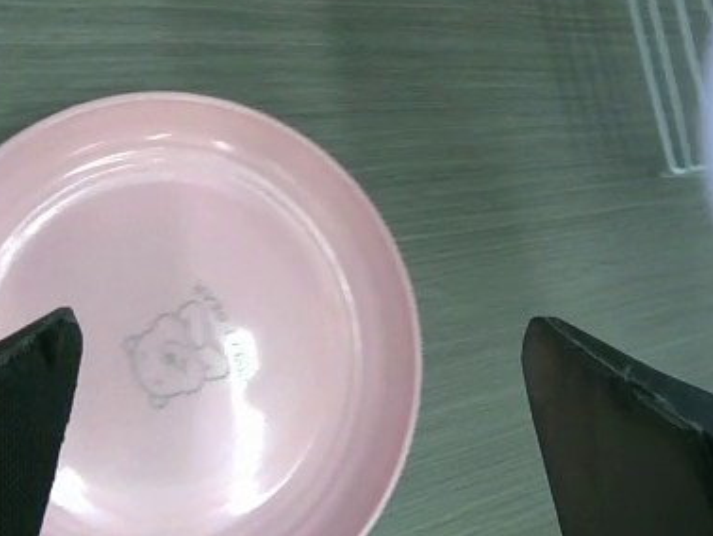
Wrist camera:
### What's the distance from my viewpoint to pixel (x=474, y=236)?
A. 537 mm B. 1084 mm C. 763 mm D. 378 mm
D

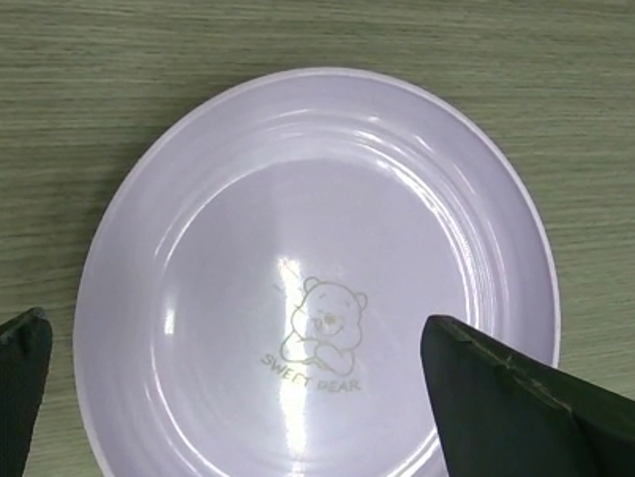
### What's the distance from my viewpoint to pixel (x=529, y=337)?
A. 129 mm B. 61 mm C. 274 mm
C

